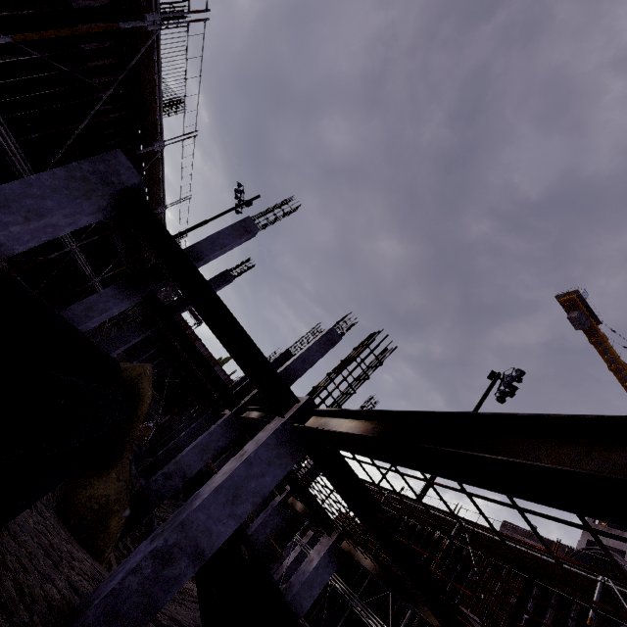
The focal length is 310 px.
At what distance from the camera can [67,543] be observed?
5523 mm

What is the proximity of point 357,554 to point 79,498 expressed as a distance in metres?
7.24

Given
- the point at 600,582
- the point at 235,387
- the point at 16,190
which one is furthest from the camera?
the point at 235,387

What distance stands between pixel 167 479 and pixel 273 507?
7147mm

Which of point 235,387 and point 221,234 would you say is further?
point 235,387

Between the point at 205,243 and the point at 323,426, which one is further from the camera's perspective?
the point at 205,243

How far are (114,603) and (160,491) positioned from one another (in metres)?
5.01

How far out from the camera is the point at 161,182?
12695mm

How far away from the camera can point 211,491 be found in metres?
4.30

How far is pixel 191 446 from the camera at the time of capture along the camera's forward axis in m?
8.86

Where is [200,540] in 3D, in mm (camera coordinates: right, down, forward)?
(-1473, 2953, 4082)

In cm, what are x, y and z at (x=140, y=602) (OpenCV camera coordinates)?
(-204, 340, 370)

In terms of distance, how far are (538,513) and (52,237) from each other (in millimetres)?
6676

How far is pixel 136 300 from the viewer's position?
9.41 metres

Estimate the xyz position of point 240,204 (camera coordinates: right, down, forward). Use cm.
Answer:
(-650, -973, 2792)

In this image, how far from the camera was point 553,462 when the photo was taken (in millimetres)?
1750

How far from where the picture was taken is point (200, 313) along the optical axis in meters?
5.10

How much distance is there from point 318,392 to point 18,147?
31.4 feet

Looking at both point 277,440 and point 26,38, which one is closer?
point 277,440

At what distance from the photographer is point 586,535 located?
30.6 meters

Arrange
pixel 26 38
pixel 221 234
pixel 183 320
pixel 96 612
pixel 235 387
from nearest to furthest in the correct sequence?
pixel 96 612 → pixel 26 38 → pixel 221 234 → pixel 235 387 → pixel 183 320

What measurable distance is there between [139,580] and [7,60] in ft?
37.5

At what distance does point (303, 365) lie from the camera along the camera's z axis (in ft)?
34.8
